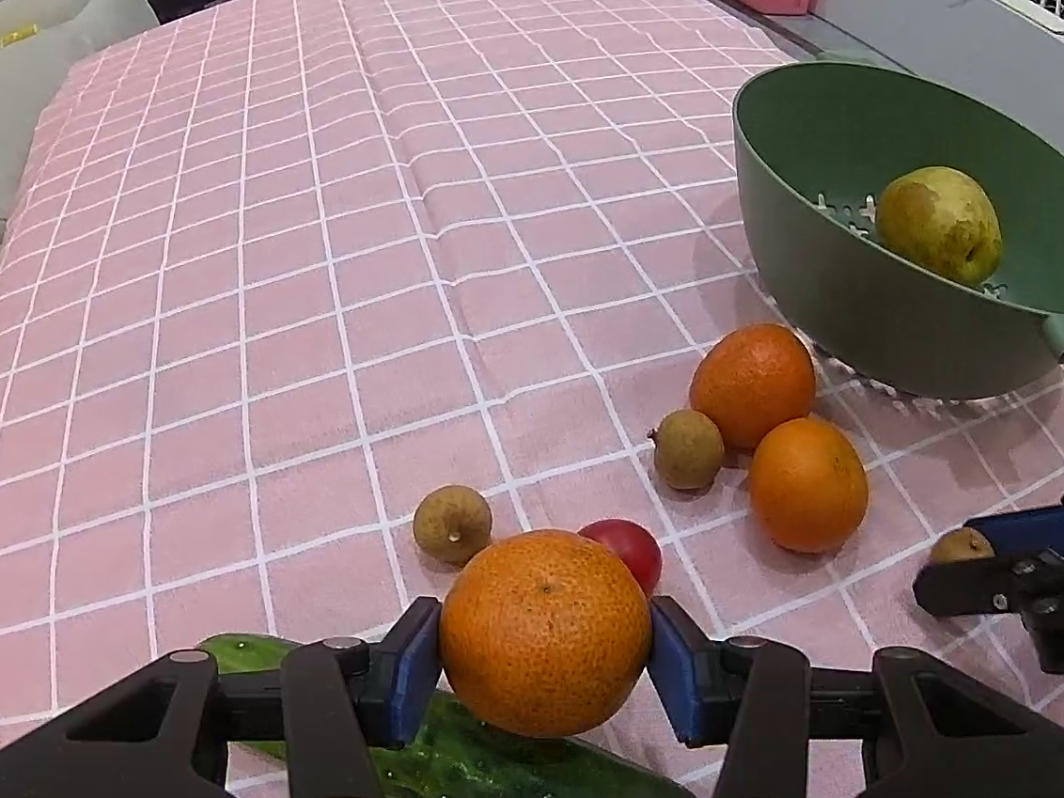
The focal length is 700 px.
The depth of the cucumber at pixel 511,770 is 159mm.
The breadth of the tangerine at pixel 546,633 is about 41mm.
The nearer to the camera, of the tangerine at pixel 546,633 and the tabletop at pixel 267,243, is the tangerine.
Going straight from the cucumber at pixel 511,770 to the tabletop at pixel 267,243 covers 295mm.
